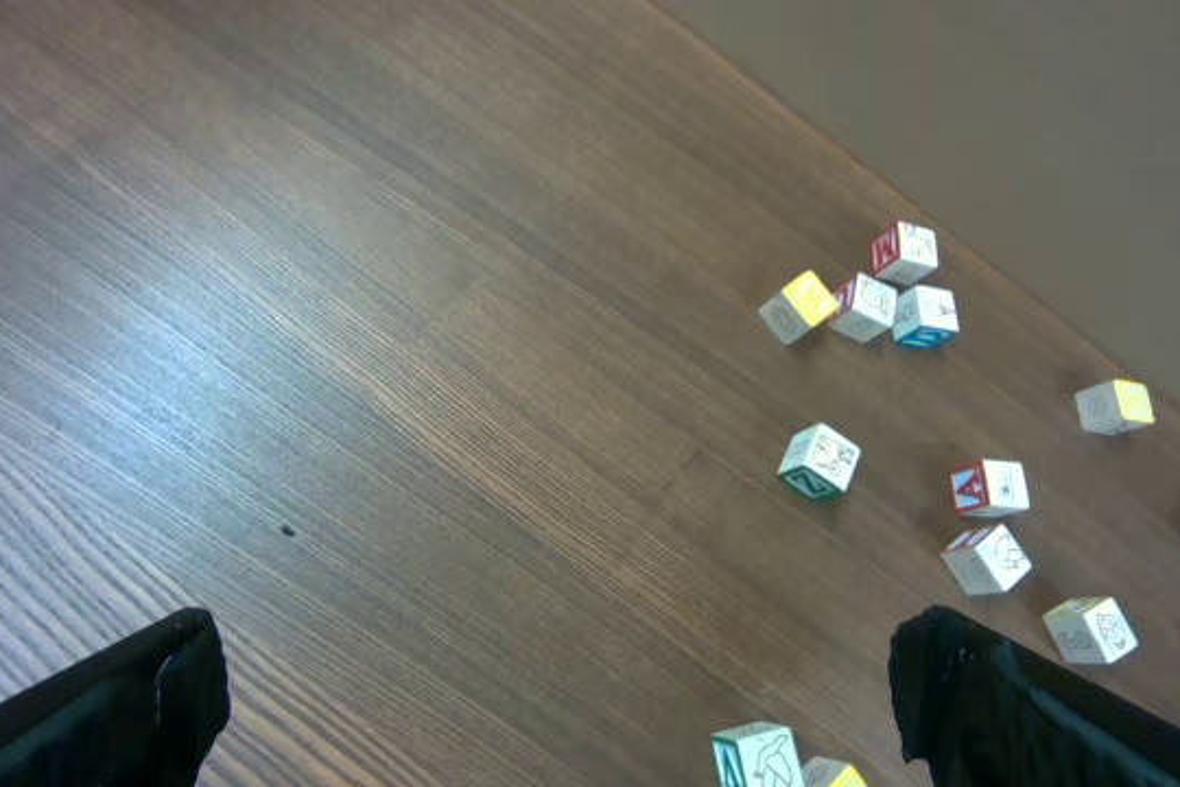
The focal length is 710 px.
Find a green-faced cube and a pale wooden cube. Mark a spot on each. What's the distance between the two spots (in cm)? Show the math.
Green-faced cube: at (824, 455), depth ≈ 40.5 cm
Pale wooden cube: at (986, 558), depth ≈ 41.2 cm
Offset in the image plane ≈ 11.6 cm
Depth offset = 41.2 - 40.5 = 0.7 cm
Total distance = sqrt(offset in the image plane^2 + depth offset^2) = sqrt(11.6^2 + 0.7^2) = 11.6 cm
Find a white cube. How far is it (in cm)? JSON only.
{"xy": [1087, 624], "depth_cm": 41.7}
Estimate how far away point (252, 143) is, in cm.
40.7
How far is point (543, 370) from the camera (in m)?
0.407
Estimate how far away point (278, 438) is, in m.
0.354
